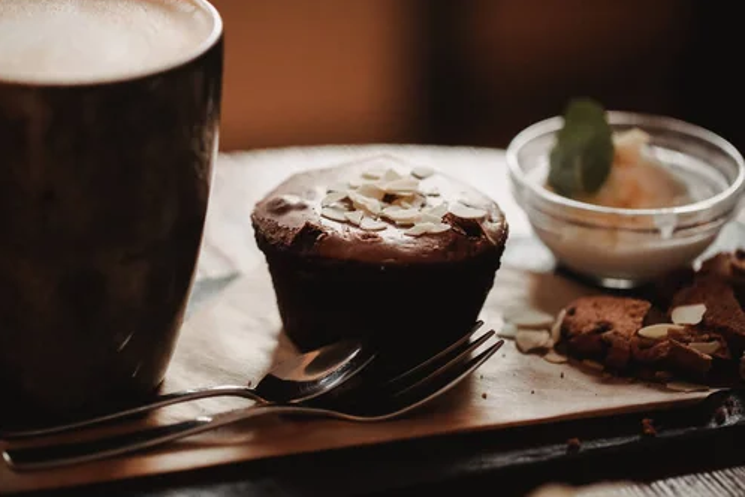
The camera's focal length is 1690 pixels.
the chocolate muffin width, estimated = 7.1 cm
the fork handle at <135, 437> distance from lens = 44.8 cm
